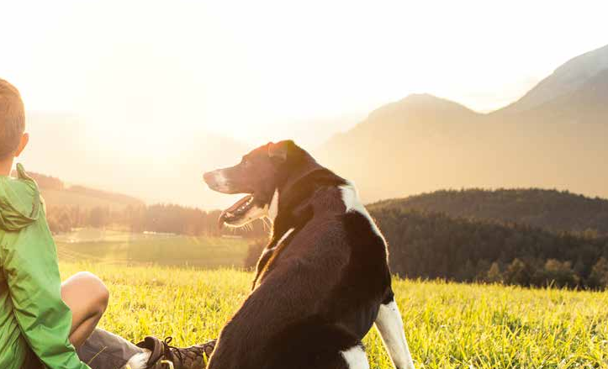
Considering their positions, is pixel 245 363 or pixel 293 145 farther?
pixel 293 145

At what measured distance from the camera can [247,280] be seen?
36.2 ft

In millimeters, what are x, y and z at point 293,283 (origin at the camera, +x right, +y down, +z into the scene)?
(-56, 541, 2867)

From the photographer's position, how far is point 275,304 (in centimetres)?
280

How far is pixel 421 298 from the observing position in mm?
9066

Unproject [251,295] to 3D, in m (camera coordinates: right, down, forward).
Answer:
(-0.30, 0.62, 2.94)

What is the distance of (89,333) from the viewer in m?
3.35

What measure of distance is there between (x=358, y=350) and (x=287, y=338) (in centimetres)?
50

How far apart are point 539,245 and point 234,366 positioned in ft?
272

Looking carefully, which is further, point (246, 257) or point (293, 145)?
point (246, 257)

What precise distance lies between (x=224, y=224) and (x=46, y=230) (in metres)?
2.28

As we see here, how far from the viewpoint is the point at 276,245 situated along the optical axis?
3810mm

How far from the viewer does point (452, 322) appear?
6291mm

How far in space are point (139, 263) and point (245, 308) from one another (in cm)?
1503

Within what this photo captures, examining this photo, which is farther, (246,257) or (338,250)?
(246,257)

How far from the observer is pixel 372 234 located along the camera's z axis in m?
3.41

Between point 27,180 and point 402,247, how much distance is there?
249 feet

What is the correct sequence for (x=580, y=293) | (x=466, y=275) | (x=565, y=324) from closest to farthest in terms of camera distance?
(x=565, y=324) < (x=580, y=293) < (x=466, y=275)

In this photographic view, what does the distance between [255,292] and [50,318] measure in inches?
42.5

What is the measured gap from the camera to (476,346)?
4891mm

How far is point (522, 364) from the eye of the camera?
14.9 feet

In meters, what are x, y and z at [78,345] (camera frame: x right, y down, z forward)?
(-1.46, 1.04, 3.37)

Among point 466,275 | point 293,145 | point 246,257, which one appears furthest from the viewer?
point 466,275
